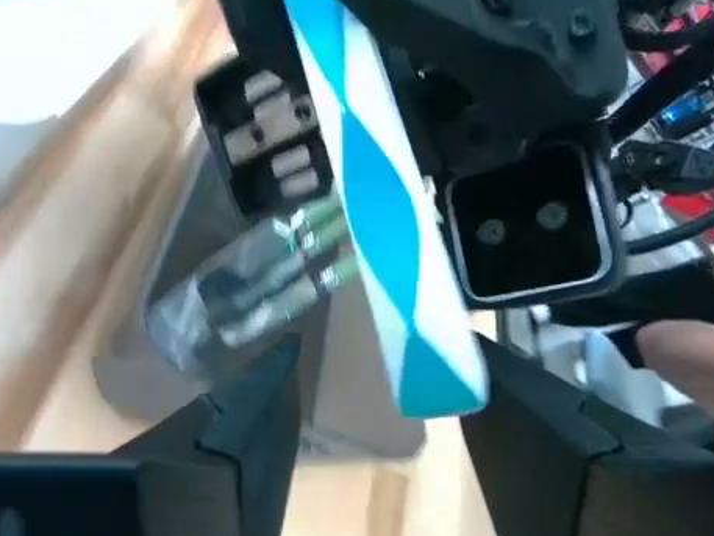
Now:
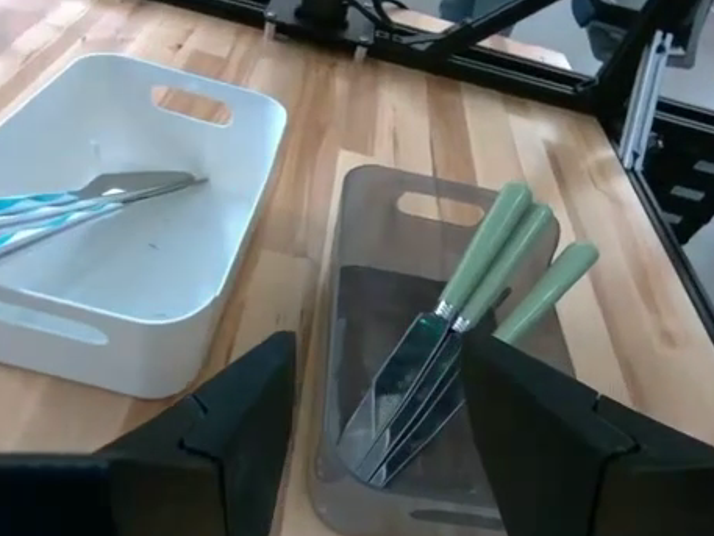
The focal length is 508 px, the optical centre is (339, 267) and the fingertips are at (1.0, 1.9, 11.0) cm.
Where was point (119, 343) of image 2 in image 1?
out of view
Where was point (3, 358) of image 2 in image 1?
out of view
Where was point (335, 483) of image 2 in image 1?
[129, 364]
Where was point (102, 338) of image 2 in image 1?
out of view
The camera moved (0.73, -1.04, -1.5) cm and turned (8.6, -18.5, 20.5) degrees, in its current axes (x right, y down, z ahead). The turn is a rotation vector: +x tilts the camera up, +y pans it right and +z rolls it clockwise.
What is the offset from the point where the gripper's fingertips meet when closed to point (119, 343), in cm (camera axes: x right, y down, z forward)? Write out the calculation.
Match in image 1: out of view, so can't triangulate
Depth ≈ 21.7 cm
Right of the camera = (x − centre x) × depth / focal length = (119 − 339) × 21.7 / 508 = -9.4 cm
Down from the camera = (y − centre y) × depth / focal length = (343 − 267) × 21.7 / 508 = 3.2 cm
From the fingertips = (right, down, depth) − fingertips = (-9.4, 3.2, 21.7) − (1.0, 1.9, 11.0) = (-10.4, 1.3, 10.7) cm
Between the fingers? no
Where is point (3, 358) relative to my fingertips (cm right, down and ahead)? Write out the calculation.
Match in image 1: out of view, so can't triangulate
Depth ≈ 25.1 cm
Right of the camera ≈ -16.8 cm
Down from the camera ≈ 4.6 cm
From the fingertips = (right, down, depth) − fingertips = (-16.8, 4.6, 25.1) − (1.0, 1.9, 11.0) = (-17.8, 2.7, 14.1) cm
Between the fingers? no
